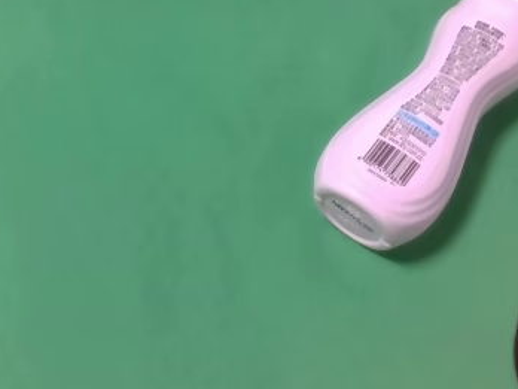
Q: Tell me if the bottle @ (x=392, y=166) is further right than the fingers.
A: Yes.
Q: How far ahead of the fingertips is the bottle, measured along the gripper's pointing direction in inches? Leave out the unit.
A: 7.8
